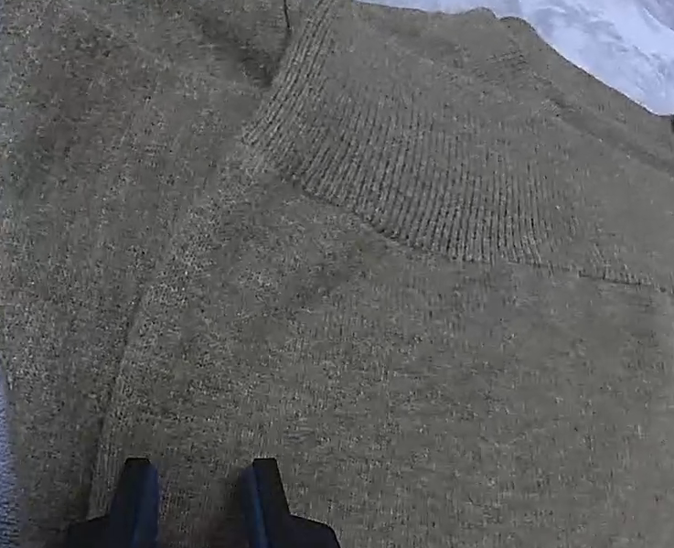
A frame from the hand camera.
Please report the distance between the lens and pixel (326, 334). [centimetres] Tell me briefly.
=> Pixel (326, 334) is at a depth of 13.4 centimeters.
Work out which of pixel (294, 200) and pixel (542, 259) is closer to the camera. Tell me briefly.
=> Of pixel (294, 200) and pixel (542, 259), nearest the camera position is pixel (294, 200).
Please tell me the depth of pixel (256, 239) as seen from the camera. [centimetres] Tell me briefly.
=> The camera sees pixel (256, 239) at a depth of 13.6 centimeters.
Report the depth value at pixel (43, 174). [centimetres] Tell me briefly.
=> In camera coordinates, pixel (43, 174) has a depth of 11.9 centimeters.
